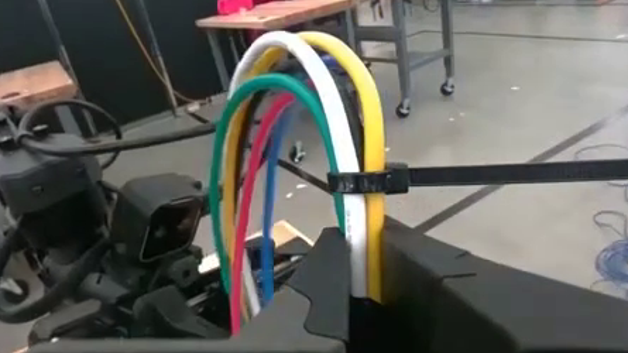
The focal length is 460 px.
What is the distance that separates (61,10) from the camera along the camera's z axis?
396.9 cm

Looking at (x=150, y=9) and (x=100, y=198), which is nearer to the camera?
(x=100, y=198)

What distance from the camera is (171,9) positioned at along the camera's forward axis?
452.2cm

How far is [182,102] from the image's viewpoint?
4.842m

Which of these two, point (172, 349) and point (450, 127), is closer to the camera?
point (172, 349)

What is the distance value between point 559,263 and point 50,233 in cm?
204.2

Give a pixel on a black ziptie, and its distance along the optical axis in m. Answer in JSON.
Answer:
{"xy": [367, 178], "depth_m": 0.095}

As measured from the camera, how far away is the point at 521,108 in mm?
3394

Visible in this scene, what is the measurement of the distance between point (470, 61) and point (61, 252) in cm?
475.7

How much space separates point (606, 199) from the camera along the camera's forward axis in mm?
2233

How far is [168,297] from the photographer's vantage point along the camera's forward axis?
26.6 cm

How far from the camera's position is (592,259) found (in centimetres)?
190.0

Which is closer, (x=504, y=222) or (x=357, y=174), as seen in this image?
(x=357, y=174)

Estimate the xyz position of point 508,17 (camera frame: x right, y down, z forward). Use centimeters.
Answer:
(248.2, -202.9, 577.2)

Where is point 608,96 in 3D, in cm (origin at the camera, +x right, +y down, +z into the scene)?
(212.2, -57.6, 326.8)

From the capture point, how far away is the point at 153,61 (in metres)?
4.539

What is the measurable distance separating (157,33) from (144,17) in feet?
0.604
